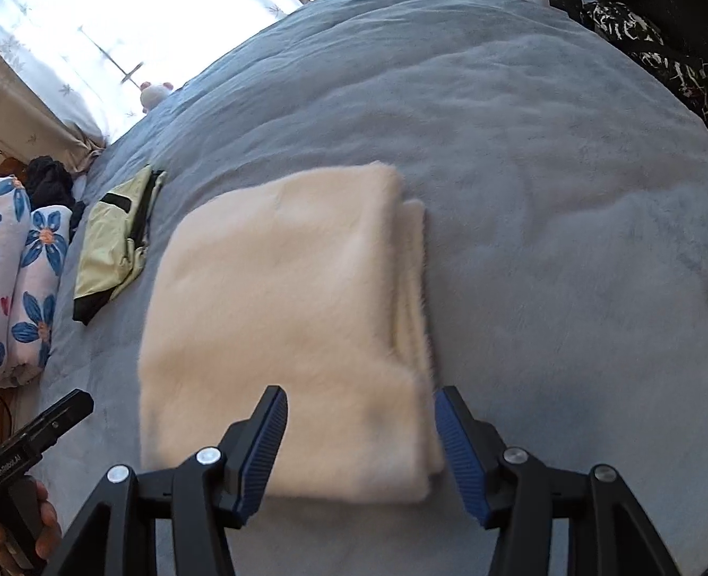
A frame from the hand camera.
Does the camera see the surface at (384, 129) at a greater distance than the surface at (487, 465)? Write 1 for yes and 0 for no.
1
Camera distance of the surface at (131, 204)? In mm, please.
528 millimeters
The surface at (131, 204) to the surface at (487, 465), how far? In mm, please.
698 millimeters
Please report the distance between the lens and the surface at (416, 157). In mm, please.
325 millimeters
